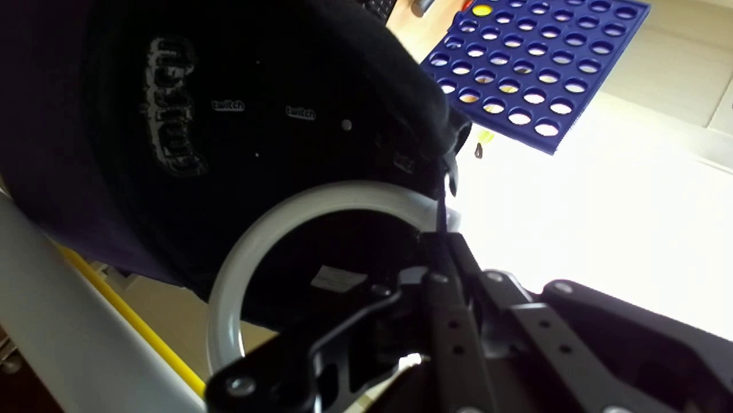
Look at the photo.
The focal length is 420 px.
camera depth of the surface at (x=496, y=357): 3.9 inches
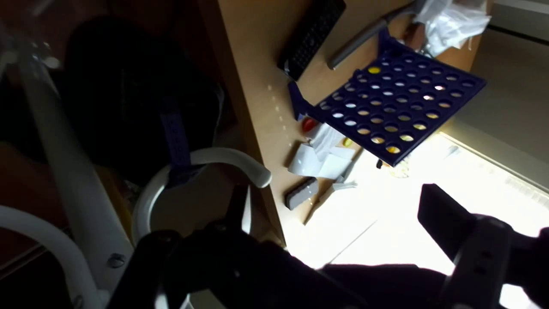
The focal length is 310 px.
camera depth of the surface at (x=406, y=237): 53.1 inches
